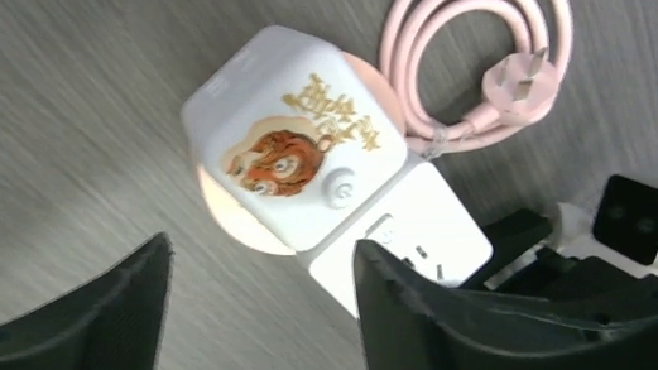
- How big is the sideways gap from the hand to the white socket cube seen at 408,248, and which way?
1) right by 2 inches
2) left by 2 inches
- 1
